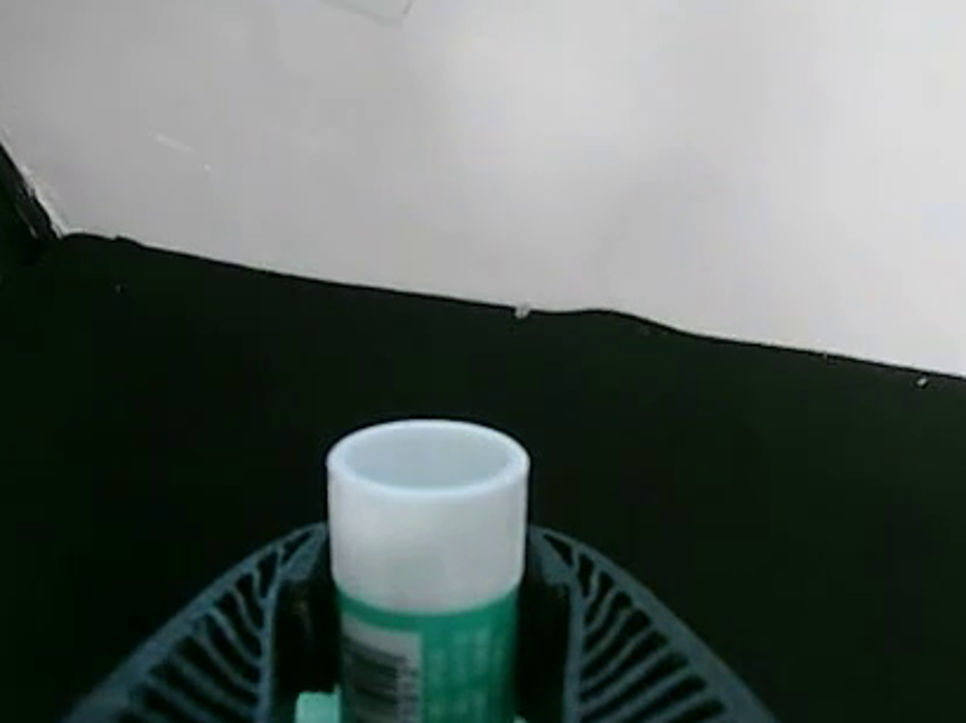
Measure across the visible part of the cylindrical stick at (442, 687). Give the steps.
True span ≈ 2.0 cm
Edge pixels: (338, 687), (512, 687)
Apparent span = 512 - 338 = 174 px
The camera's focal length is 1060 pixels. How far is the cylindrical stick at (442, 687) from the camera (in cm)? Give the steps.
Distance = focal length · true span / apparent span = 1060 · 2.0 / 174 = 12.2 cm
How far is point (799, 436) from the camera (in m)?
0.416
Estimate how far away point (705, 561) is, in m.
0.388
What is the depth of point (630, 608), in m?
0.114
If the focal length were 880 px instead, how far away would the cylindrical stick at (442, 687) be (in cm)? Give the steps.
Distance = focal length · true span / apparent span = 880 · 2.0 / 174 = 10.1 cm
